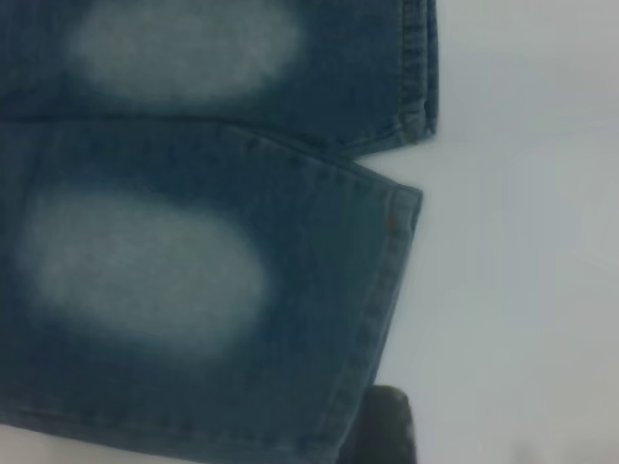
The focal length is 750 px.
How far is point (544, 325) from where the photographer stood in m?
0.457

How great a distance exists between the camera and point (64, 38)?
0.597 m

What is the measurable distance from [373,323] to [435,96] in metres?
0.162

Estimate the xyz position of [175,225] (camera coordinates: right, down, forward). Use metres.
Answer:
(-0.093, -0.005, 0.523)

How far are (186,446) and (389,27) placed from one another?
318mm

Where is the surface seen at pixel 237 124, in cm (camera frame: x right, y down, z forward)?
(-5.2, -7.8, 54.0)

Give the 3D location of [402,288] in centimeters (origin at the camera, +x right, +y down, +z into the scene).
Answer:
(6.0, 3.6, 48.2)

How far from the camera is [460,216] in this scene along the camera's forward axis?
48.8 centimetres

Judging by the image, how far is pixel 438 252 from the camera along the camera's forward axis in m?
0.484

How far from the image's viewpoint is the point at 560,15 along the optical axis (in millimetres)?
512

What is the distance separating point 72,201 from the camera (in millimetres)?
542

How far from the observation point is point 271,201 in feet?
1.685

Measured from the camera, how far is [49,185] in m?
0.549

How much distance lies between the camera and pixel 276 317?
49.0 cm

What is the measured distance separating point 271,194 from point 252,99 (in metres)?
0.078

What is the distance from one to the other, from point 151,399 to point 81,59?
0.272 metres

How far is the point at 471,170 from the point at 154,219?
0.220m

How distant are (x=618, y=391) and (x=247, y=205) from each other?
261 mm
